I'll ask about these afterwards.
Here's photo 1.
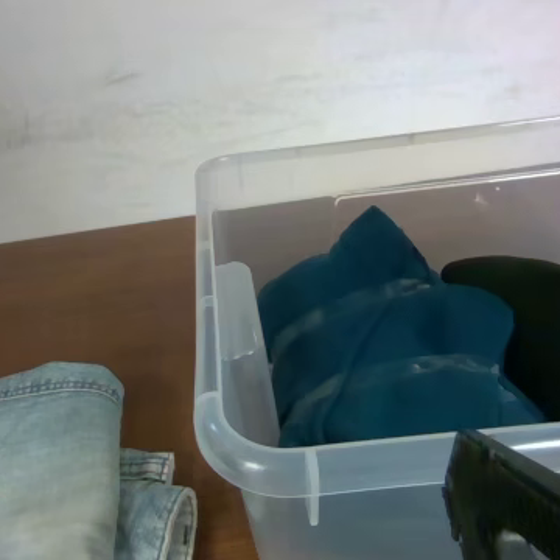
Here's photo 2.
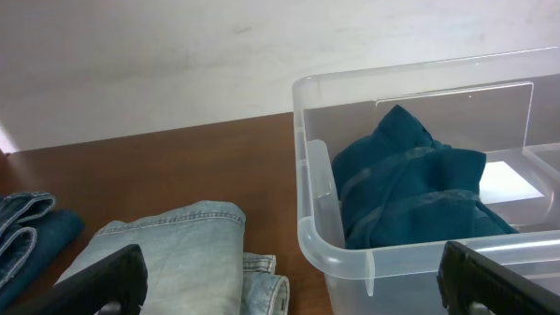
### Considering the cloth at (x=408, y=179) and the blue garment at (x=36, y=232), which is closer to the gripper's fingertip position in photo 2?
The cloth

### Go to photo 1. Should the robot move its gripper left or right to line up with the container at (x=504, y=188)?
Right

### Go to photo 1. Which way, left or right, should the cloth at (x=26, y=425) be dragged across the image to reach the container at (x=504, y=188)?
Right

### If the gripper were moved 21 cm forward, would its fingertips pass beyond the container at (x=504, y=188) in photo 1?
No

